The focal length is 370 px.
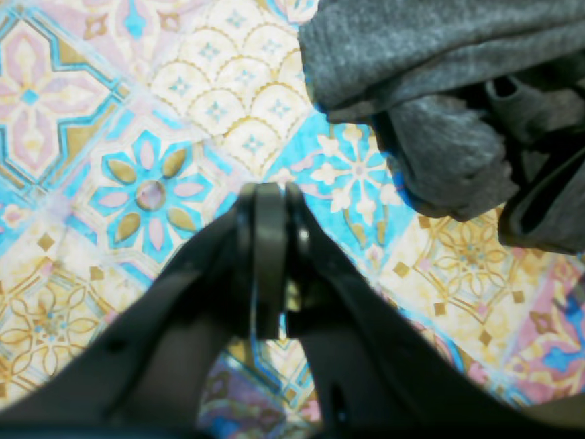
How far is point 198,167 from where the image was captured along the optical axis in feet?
0.735

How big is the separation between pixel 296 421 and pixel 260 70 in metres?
0.221

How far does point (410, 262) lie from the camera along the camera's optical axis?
24.5 centimetres

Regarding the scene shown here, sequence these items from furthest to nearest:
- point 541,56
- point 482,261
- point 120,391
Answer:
point 482,261 > point 541,56 > point 120,391

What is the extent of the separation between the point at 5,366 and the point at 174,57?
0.678 ft

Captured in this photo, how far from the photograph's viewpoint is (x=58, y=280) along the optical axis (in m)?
0.199

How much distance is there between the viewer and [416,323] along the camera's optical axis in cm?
23.9

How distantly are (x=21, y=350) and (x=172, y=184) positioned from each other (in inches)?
4.89

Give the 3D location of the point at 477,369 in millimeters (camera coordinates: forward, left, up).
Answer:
(239, -118, -97)

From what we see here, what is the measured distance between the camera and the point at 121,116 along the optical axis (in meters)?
0.220

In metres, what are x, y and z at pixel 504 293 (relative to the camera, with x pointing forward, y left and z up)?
(0.253, -0.142, -0.050)

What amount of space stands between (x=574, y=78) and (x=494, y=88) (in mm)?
45

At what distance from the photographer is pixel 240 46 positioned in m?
0.242

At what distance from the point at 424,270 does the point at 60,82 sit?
10.20 inches

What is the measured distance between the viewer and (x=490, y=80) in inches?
7.78

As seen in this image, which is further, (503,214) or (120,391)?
(503,214)

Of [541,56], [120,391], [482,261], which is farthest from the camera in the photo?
[482,261]

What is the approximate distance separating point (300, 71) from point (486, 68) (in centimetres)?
11.0

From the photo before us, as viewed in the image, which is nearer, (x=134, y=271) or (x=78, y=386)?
(x=78, y=386)

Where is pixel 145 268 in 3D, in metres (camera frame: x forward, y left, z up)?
(0.209, 0.087, -0.029)

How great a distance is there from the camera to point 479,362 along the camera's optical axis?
0.787ft

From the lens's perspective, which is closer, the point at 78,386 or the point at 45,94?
the point at 78,386

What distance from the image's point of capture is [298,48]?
249 millimetres
